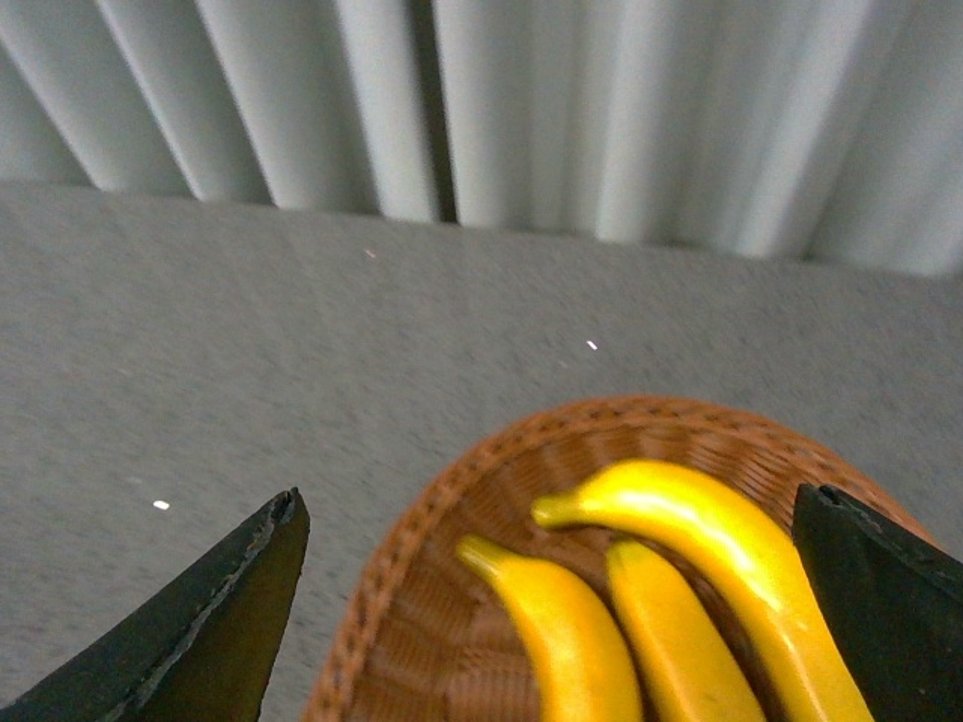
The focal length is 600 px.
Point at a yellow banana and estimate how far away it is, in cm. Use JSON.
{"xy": [694, 677], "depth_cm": 23.9}
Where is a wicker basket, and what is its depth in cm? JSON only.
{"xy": [426, 647], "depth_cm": 27.3}
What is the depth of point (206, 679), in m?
0.071
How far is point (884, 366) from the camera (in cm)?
38.1
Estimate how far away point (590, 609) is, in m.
0.260
